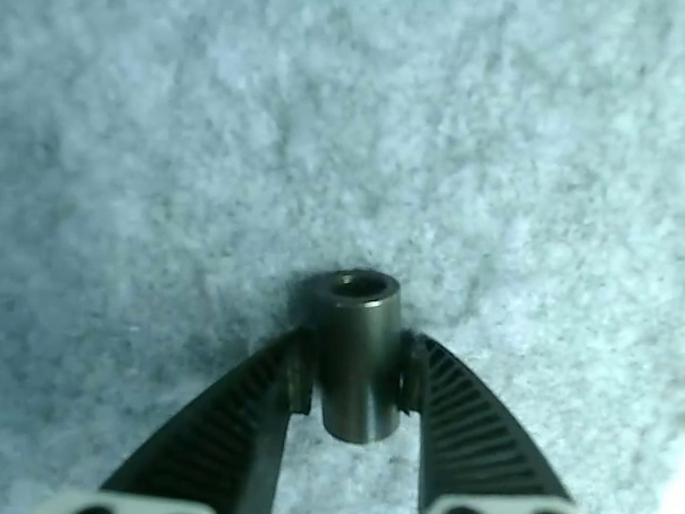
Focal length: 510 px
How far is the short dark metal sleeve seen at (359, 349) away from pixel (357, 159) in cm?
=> 3.9
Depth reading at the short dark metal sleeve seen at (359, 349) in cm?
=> 10.3
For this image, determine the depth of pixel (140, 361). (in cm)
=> 11.6
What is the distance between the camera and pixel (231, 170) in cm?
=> 10.3
